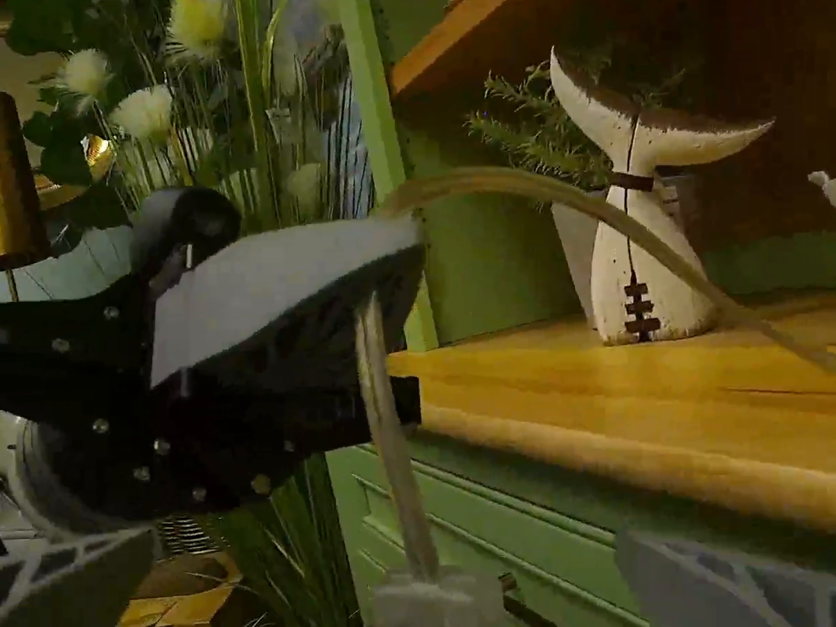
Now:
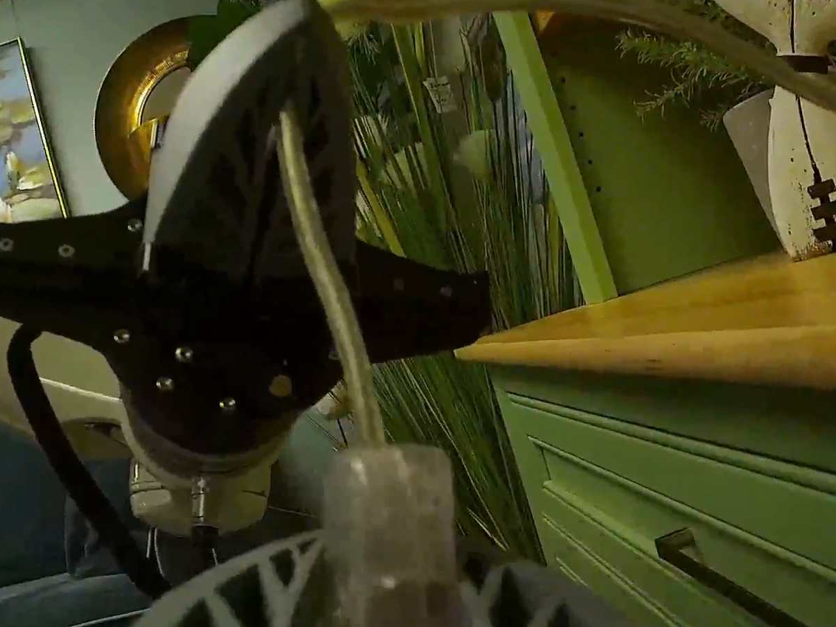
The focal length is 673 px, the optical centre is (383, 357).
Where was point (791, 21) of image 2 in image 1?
[630, 145]
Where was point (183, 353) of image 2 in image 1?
[161, 445]
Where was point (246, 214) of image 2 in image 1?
[282, 353]
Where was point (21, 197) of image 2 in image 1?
out of view
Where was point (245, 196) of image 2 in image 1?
[299, 343]
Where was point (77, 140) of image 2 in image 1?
out of view
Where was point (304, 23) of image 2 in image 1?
[409, 245]
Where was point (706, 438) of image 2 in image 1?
[541, 504]
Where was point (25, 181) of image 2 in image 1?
out of view
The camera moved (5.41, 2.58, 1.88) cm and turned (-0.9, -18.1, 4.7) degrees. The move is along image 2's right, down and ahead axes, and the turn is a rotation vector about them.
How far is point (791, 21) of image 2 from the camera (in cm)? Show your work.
In image 1: (630, 145)
Lens distortion: too large to triangulate
Depth by eye ≈ 38.4 cm
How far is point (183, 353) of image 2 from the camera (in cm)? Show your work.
In image 1: (161, 445)
Lens distortion: small
Corrected for the turn = (161, 445) rotated by (0.9, 18.1, -4.7) degrees = (388, 439)
Disparity in x = 388 - 183 = 205 px
Pixels from centre = 388 - 383 = 5 px
Depth = (focal length · move right - pixels from centre · move ahead) / disparity = (673 · 5.41 - 5 · 1.88) / 205 = (3640.93 - 9.4) / 205 = 3631.53 / 205 = 17.7 cm
